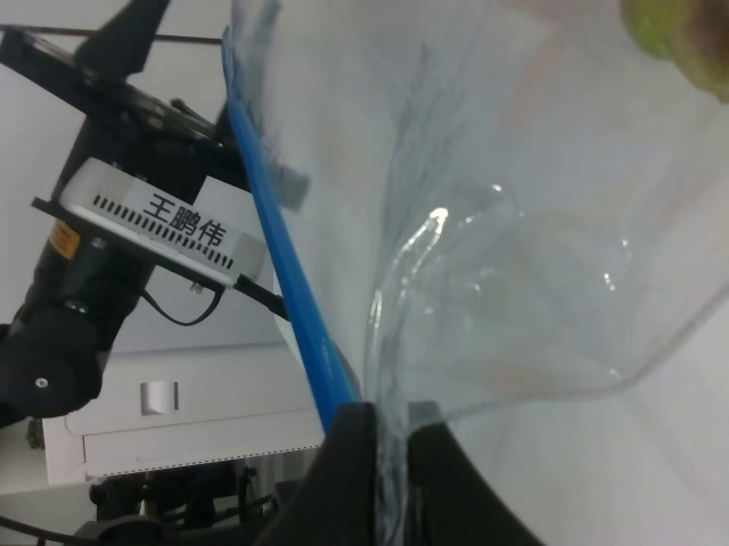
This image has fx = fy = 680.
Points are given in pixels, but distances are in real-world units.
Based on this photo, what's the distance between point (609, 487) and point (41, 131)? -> 704 mm.
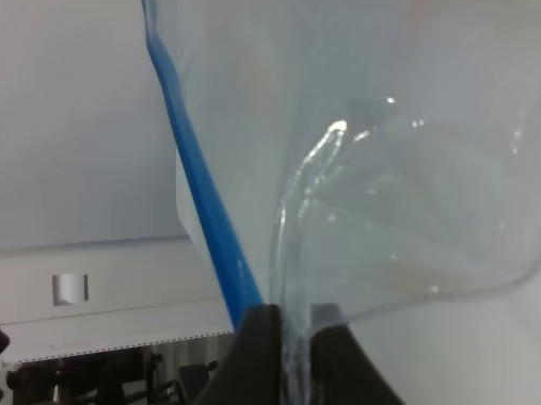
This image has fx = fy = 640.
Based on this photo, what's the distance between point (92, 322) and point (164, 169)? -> 505 mm.
